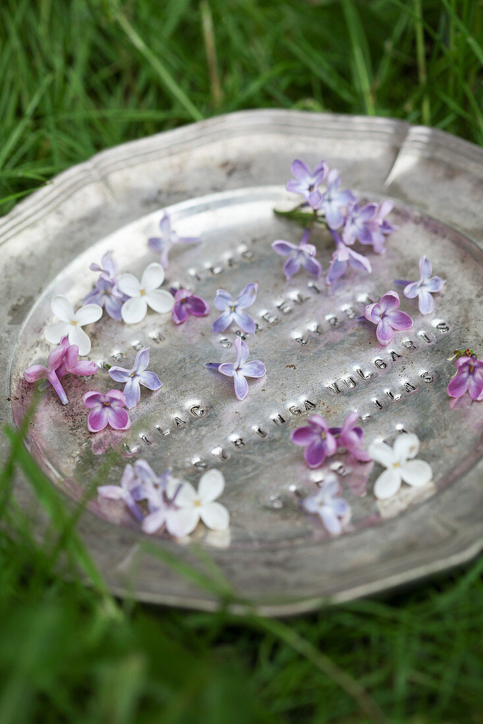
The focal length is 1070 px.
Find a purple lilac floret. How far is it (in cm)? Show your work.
Location: (61, 368)
Edges: (27, 381), (94, 362)
Span in the image = √((94 - 27)² + (381 - 362)²) = 70 px
Physical span ≈ 2.5 cm
Depth = focal length · physical span / span in the image = 1070 · 2.5 / 70 = 38.2 cm
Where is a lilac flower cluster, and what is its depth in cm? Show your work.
Location: (170, 500)
Edges: (99, 487), (228, 512)
Span in the image = √((228 - 99)² + (512 - 487)²) = 131 px
Physical span ≈ 4.2 cm
Depth = focal length · physical span / span in the image = 1070 · 4.2 / 131 = 34.3 cm
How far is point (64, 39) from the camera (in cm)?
51.0
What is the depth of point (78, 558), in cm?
32.1
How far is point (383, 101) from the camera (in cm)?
51.4
